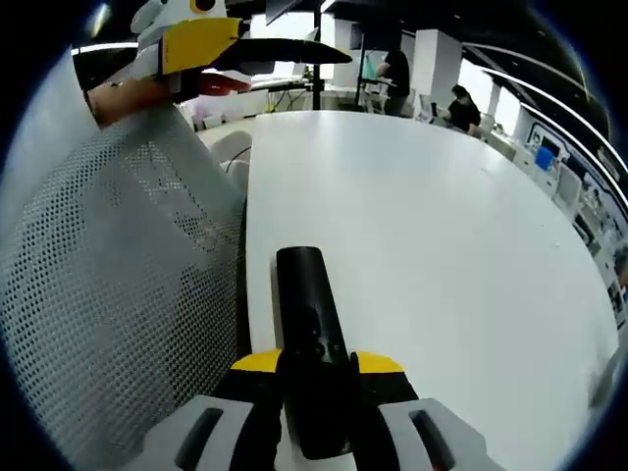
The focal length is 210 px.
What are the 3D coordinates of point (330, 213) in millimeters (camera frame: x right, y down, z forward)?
(16, -41, 223)

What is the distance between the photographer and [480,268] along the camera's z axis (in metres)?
0.175

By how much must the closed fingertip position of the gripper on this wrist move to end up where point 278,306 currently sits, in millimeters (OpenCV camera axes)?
(-39, -14, 21)

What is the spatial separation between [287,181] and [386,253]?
164mm

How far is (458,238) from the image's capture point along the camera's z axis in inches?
8.03

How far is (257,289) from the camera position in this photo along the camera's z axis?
0.158m

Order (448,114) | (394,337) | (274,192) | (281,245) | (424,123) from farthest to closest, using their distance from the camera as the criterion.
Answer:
(448,114) > (424,123) > (274,192) > (281,245) > (394,337)

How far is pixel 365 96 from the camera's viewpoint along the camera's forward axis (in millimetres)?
1709

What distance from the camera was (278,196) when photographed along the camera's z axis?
24.2 centimetres

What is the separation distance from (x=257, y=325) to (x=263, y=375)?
0.205ft

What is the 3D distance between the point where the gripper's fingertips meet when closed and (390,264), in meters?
0.087

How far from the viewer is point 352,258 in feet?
0.596

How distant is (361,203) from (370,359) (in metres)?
0.184

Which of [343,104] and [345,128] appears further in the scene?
[343,104]

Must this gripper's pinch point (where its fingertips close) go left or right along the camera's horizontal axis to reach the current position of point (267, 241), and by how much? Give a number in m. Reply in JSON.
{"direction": "left", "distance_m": 0.056}

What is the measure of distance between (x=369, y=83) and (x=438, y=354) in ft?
7.750

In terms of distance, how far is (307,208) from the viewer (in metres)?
0.228

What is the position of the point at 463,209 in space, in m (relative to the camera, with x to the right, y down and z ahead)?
(0.221, -0.062, 0.247)

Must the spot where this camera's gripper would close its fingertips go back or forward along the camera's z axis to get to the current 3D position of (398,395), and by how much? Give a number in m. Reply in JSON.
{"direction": "back", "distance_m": 0.065}

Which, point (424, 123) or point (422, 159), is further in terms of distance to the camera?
point (424, 123)

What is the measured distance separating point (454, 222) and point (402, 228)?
0.088 m

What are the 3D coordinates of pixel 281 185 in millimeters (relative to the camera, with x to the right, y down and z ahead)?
(-44, -85, 259)

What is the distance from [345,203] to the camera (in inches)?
9.27

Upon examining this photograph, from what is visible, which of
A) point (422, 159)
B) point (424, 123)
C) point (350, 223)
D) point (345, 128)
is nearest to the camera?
point (350, 223)

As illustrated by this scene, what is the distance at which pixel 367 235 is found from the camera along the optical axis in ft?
0.659

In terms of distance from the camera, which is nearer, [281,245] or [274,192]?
[281,245]

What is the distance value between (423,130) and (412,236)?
0.595 meters
